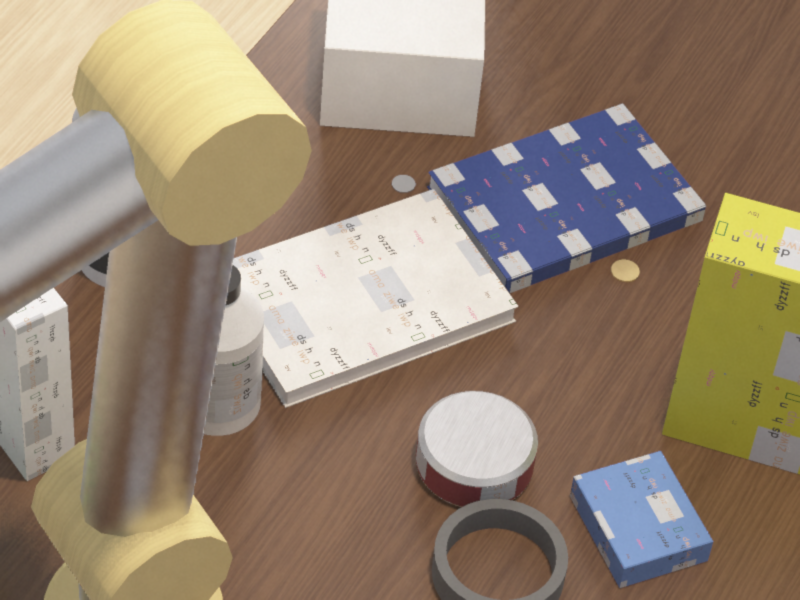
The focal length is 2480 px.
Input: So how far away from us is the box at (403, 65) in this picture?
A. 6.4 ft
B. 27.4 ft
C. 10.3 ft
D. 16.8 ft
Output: A
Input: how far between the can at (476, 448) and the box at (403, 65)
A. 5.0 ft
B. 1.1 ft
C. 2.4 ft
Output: B
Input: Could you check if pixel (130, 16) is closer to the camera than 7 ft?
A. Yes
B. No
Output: A
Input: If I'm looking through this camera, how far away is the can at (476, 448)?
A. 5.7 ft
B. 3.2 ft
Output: A
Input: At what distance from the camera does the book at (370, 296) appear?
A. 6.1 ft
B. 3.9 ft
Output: A
